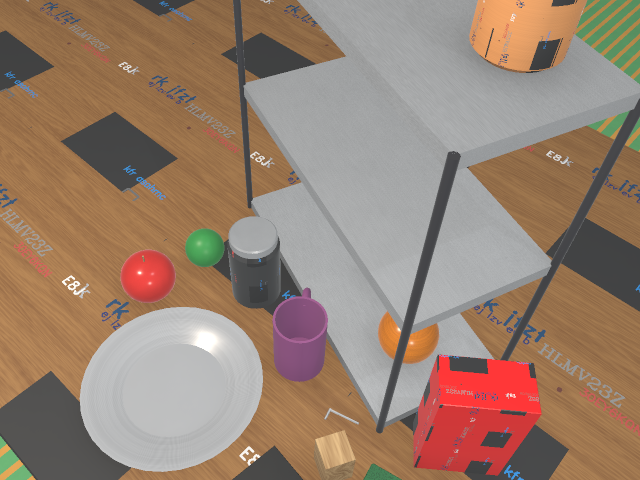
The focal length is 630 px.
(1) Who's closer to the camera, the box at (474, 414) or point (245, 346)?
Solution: Of the two, the box at (474, 414) and point (245, 346), the one nearest the camera is the box at (474, 414).
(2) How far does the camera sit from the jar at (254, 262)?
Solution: The distance between the lens and the jar at (254, 262) is 31.9 inches.
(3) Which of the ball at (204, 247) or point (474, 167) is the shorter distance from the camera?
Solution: The ball at (204, 247) and point (474, 167) differ in depth, and the closer of them is the ball at (204, 247).
